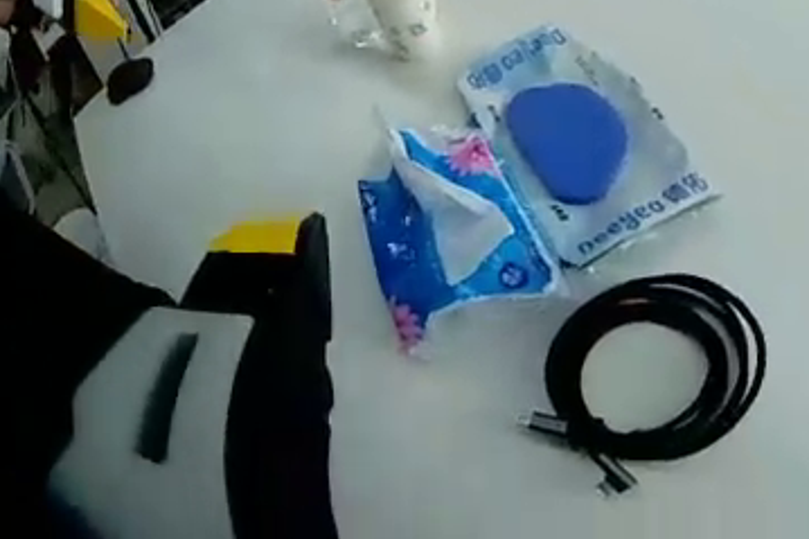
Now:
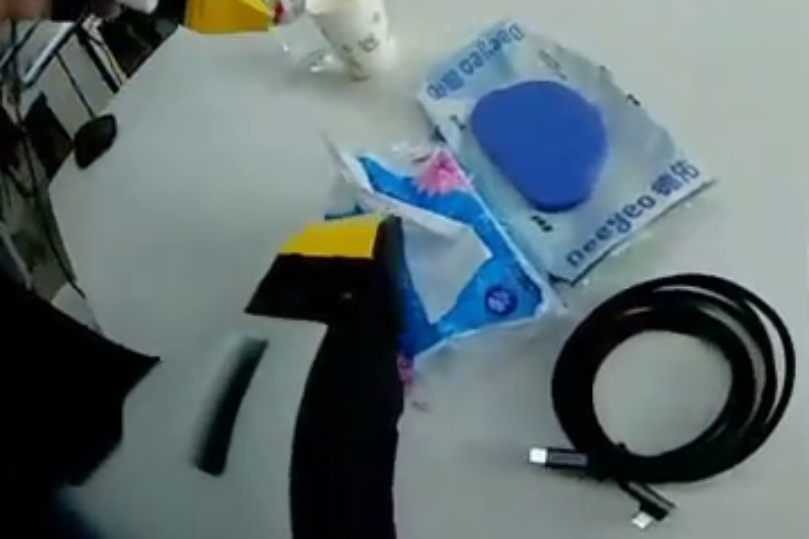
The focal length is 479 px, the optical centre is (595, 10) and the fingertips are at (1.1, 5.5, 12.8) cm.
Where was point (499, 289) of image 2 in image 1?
[513, 266]
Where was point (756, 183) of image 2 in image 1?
[757, 202]
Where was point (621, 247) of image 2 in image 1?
[627, 242]
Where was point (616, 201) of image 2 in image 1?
[629, 202]
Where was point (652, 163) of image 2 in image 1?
[666, 173]
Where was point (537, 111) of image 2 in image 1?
[567, 111]
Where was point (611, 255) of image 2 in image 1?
[618, 249]
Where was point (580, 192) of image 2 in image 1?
[597, 190]
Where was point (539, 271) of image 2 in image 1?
[552, 254]
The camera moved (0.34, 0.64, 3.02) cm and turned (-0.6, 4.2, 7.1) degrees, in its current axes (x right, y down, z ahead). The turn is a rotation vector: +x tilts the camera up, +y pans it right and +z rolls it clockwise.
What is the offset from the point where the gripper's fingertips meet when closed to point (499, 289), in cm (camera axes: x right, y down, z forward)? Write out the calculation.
In image 1: (513, 266)
Lens distortion: too large to triangulate
Estimated depth ≈ 20.4 cm
Right of the camera ≈ -4.7 cm
Down from the camera ≈ 13.8 cm
From the fingertips = (right, down, depth) − fingertips = (-4.7, 13.8, 20.4) − (1.1, 5.5, 12.8) = (-5.8, 8.3, 7.6) cm
Would closing now pinch that exact spot? no
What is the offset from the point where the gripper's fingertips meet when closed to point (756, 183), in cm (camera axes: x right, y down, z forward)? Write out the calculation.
In image 1: (757, 202)
Lens distortion: too large to triangulate
Estimated depth ≈ 27.4 cm
Right of the camera ≈ 10.1 cm
Down from the camera ≈ 10.8 cm
From the fingertips = (right, down, depth) − fingertips = (10.1, 10.8, 27.4) − (1.1, 5.5, 12.8) = (9.0, 5.3, 14.6) cm
Would closing now pinch that exact spot? no
